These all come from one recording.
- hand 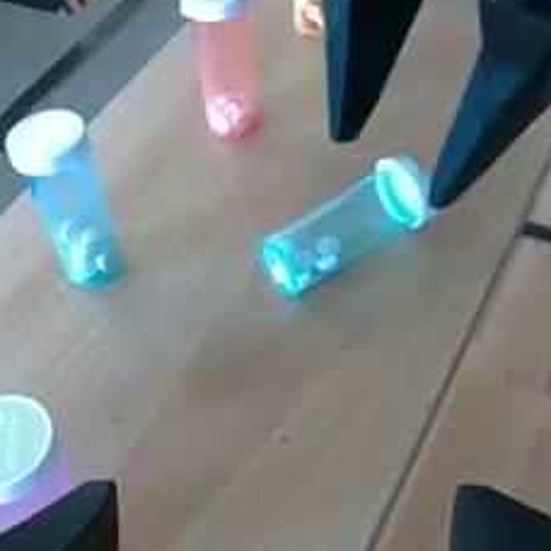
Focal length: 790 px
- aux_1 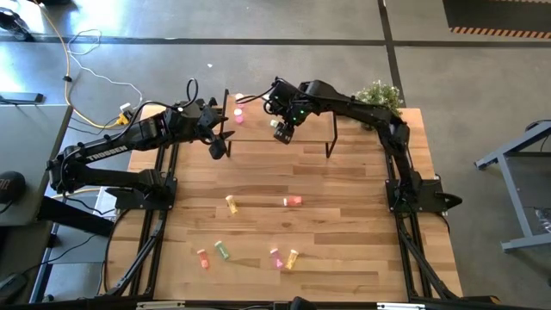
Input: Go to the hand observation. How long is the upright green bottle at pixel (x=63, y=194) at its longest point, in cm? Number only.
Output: 6.5
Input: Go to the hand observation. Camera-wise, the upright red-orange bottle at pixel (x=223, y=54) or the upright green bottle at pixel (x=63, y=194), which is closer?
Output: upright green bottle
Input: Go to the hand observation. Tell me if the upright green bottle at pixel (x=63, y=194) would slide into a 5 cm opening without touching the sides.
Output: yes
